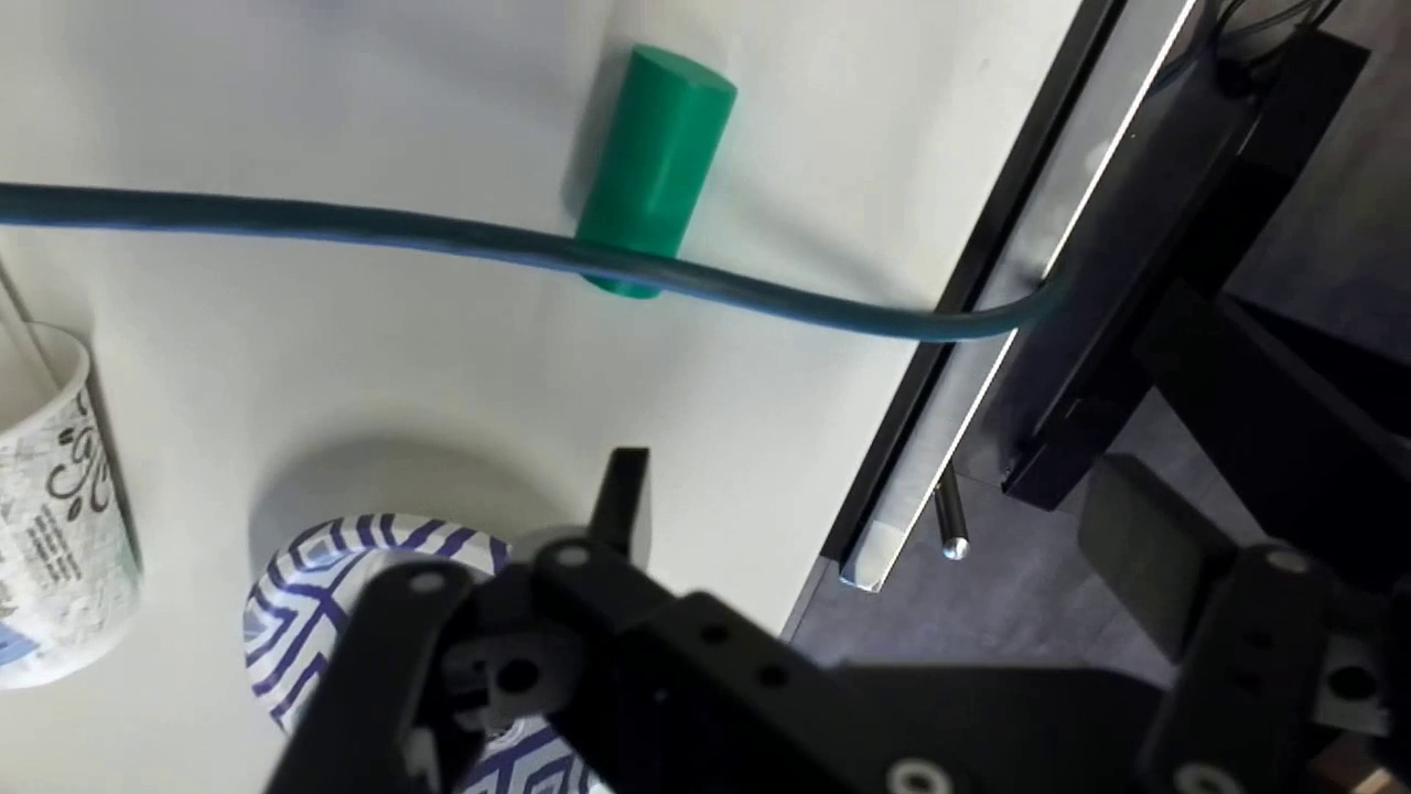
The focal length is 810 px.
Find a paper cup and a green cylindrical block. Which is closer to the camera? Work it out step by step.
Paper cup: pixel (71, 577), depth: about 28.8 cm
Green cylindrical block: pixel (678, 97), depth: about 20.1 cm
Comparison: 20.1 < 28.8
Closer to the camera: green cylindrical block
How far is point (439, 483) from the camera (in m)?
0.30
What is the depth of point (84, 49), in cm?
24.2
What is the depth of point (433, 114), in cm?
23.7
